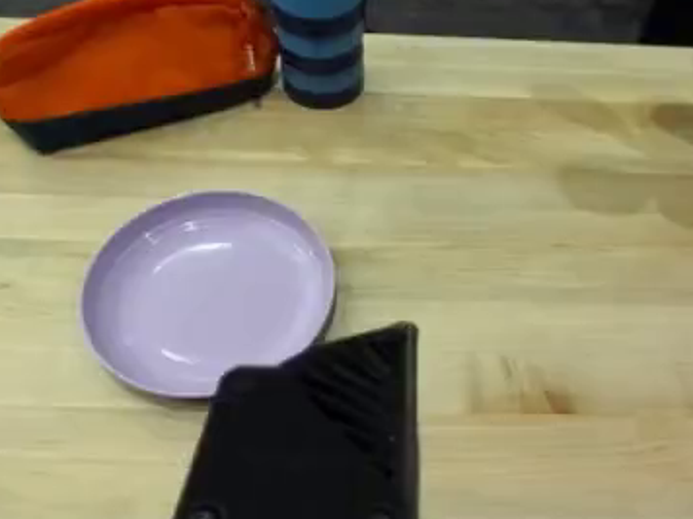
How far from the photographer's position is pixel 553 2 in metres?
2.162

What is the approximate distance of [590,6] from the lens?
214.0cm

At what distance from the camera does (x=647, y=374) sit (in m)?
0.492

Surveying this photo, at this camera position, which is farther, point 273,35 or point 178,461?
point 273,35

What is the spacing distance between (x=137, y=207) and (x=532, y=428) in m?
0.357

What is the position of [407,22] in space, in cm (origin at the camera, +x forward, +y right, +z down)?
(211.7, 18.5, -70.3)

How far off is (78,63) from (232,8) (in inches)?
5.18

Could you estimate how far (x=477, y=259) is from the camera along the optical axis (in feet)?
1.820

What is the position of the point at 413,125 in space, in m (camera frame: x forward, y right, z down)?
(0.645, 0.062, -0.122)

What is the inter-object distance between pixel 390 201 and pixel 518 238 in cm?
11.1

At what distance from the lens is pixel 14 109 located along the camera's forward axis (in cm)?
60.5

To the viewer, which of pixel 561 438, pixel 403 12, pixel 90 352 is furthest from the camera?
pixel 403 12

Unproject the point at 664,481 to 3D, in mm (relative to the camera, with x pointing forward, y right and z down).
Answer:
(448, 211, 147)

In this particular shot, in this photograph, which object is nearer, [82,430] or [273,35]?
[82,430]

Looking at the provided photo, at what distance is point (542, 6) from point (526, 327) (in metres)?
1.890

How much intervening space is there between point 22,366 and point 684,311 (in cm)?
48.3

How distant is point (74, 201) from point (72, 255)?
56mm

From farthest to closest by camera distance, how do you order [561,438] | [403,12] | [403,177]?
[403,12], [403,177], [561,438]

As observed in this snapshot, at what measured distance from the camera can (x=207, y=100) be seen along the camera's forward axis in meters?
0.647

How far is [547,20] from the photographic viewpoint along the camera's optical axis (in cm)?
211.3

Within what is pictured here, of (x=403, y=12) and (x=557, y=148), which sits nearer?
(x=557, y=148)

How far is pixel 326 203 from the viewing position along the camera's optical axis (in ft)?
1.945

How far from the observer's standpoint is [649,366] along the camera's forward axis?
49.6cm
